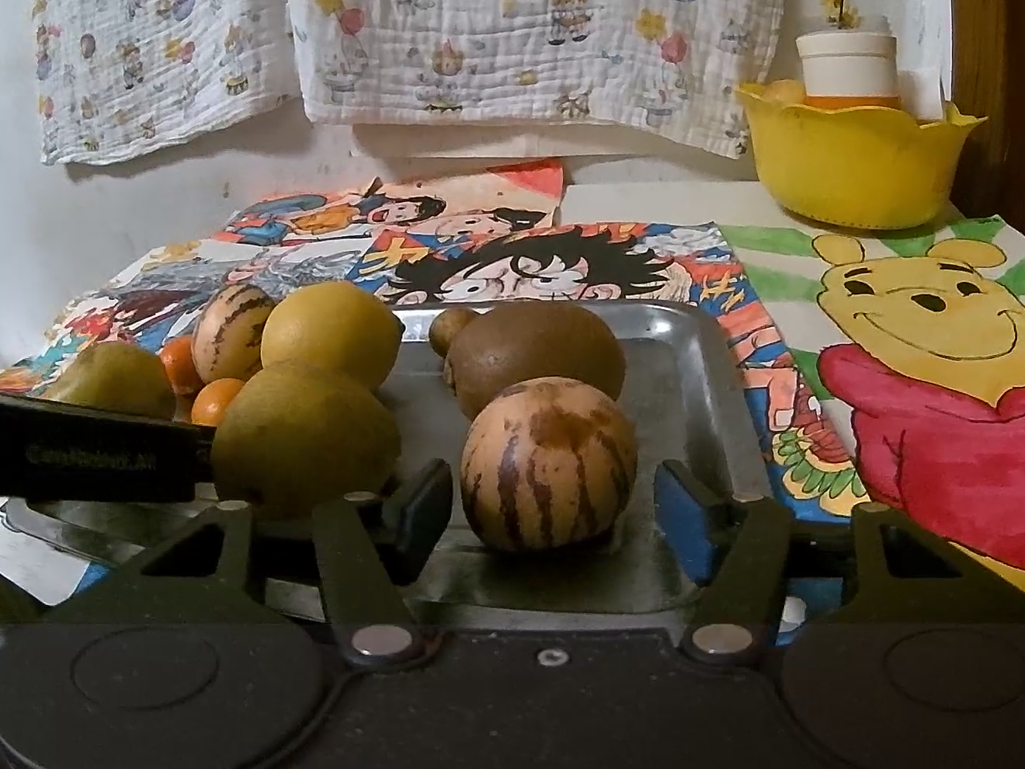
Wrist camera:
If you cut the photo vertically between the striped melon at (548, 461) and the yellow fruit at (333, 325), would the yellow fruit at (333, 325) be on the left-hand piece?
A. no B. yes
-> B
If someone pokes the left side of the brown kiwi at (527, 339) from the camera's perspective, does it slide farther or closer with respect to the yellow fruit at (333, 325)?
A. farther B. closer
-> A
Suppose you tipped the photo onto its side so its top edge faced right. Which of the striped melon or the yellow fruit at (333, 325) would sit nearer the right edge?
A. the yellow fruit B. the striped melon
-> A
